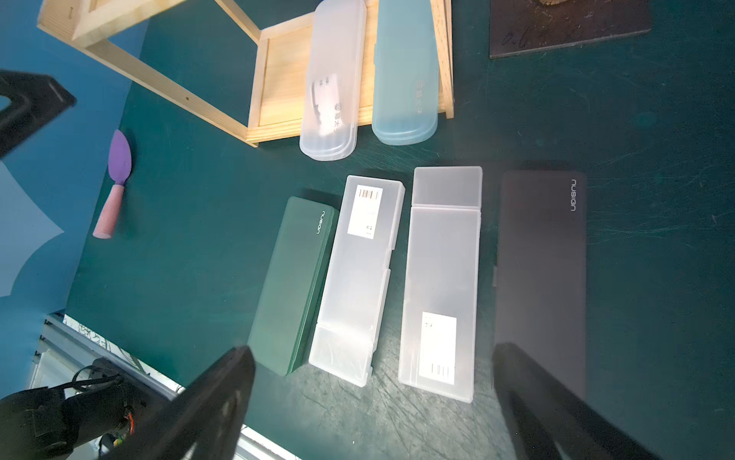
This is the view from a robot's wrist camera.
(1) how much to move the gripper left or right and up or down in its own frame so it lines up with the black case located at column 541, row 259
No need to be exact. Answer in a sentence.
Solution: The gripper should go 16 centimeters right and 5 centimeters down.
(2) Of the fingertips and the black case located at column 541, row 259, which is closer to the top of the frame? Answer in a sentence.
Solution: The black case located at column 541, row 259 is nearer the top of the frame than the fingertips.
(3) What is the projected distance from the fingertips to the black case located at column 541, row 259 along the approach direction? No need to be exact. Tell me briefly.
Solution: Around 14 centimeters forward.
